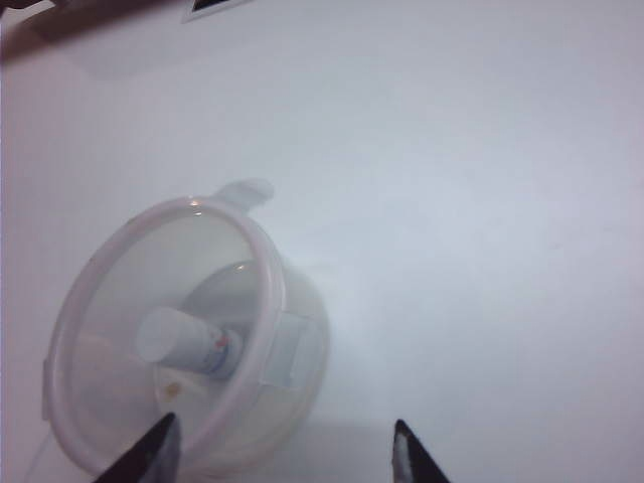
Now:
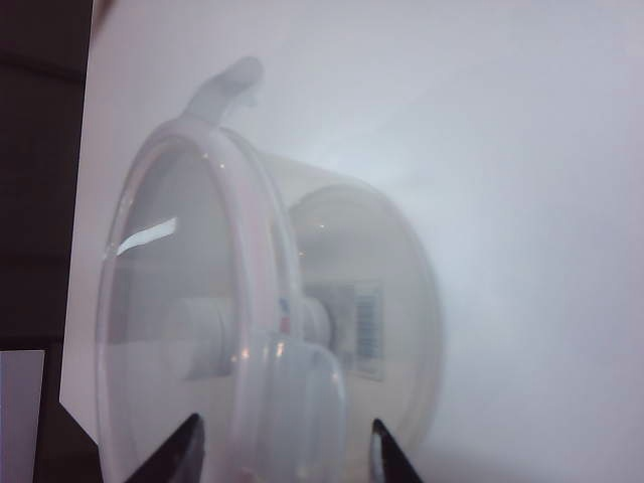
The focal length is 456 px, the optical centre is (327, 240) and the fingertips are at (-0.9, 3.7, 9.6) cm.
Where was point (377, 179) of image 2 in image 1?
[300, 260]
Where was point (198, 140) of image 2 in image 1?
[234, 216]
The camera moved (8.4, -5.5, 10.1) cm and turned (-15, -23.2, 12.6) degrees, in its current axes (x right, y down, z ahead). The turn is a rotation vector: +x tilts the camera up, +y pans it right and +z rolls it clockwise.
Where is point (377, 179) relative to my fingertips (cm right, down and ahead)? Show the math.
Match in image 1: (300, 260)
Lens distortion: small
Corrected for the turn = (300, 260) rotated by (15, 23.2, -12.6) degrees = (484, 120)
Shift in x = 484 − 377 = 107 px
Pixels from centre = 484 − 327 = 157 px
Depth = (focal length × move right − pixels from centre × move ahead) / shift = (456 × 8.4 − 157 × 10.1) / 107 = (3830.4 − 1585.7) / 107 = 2244.7 / 107 = 21.0 cm
Right of the camera = (x − centre x) × depth / focal length = (377 − 327) × 21.0 / 456 = 2.3 cm
Down from the camera = (y − centre y) × depth / focal length = (179 − 240) × 21.0 / 456 = -2.8 cm
Offset = (right, down, depth) − fingertips = (2.3, -2.8, 21.0) − (-0.9, 3.7, 9.6) = (3.2, -6.5, 11.4) cm
Would closing now pinch that exact spot? no
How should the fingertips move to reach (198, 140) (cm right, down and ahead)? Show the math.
Match in image 1: (234, 216)
Lens distortion: small
Corrected for the turn = (234, 216) rotated by (15, 23.2, -12.6) degrees = (404, 92)
Shift in x = 404 − 198 = 206 px
Pixels from centre = 404 − 327 = 77 px
Depth = (focal length × move right − pixels from centre × move ahead) / shift = (456 × 8.4 − 77 × 10.1) / 206 = (3830.4 − 777.7) / 206 = 3052.7 / 206 = 14.8 cm
Right of the camera = (x − centre x) × depth / focal length = (198 − 327) × 14.8 / 456 = -4.2 cm
Down from the camera = (y − centre y) × depth / focal length = (140 − 240) × 14.8 / 456 = -3.2 cm
Offset = (right, down, depth) − fingertips = (-4.2, -3.2, 14.8) − (-0.9, 3.7, 9.6) = (-3.3, -6.9, 5.2) cm
Would closing now pinch that exact spot? no
